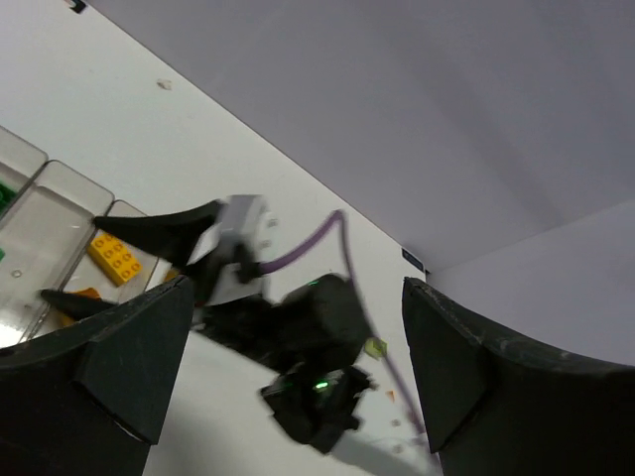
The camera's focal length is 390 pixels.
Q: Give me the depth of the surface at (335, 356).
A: Around 11.6 in
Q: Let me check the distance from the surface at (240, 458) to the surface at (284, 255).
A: Around 13.5 in
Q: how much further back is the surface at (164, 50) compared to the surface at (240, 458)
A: Around 6.5 in
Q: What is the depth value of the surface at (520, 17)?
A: Around 23.3 in
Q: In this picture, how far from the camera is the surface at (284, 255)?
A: Around 28.7 in
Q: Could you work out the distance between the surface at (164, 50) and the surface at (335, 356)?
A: Around 25.3 in
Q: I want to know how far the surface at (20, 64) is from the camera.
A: Around 20.1 in
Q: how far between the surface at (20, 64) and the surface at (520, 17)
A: Around 28.3 in
